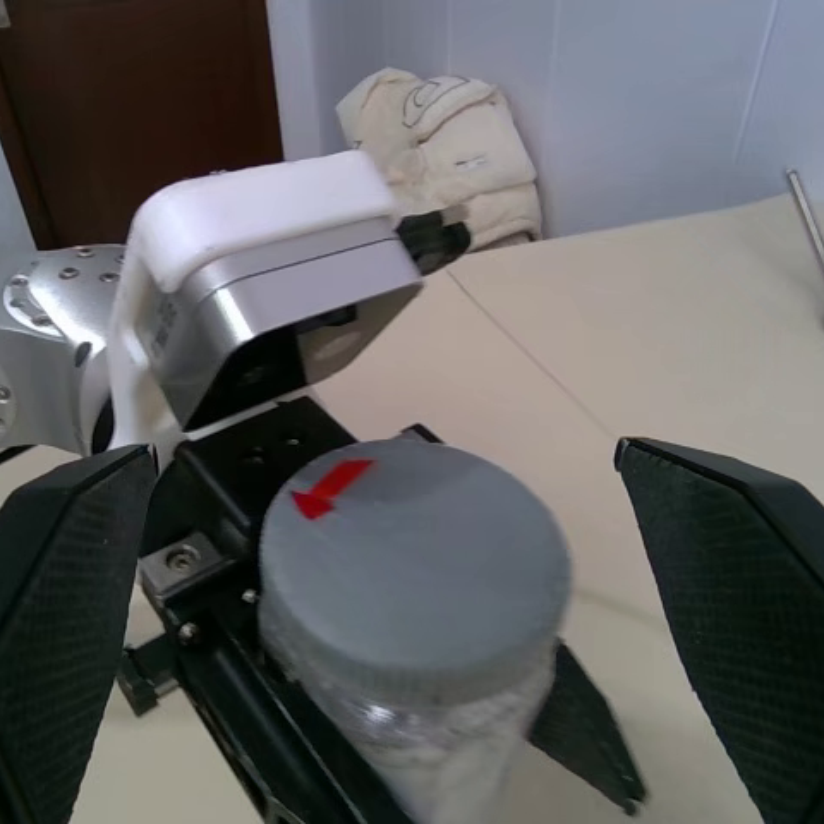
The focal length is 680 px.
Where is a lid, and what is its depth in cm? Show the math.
Location: (418, 574)
Edge pixels: (261, 568), (568, 576)
Size in the image = sqrt((568 - 261)**2 + (576 - 568)**2) = 307 px
True size ~ 4.6 cm
Depth = focal length * true size / size in the image = 680 * 4.6 / 307 = 10.2 cm
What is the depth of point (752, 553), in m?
0.07
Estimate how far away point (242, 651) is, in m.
0.13
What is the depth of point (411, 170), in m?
1.10
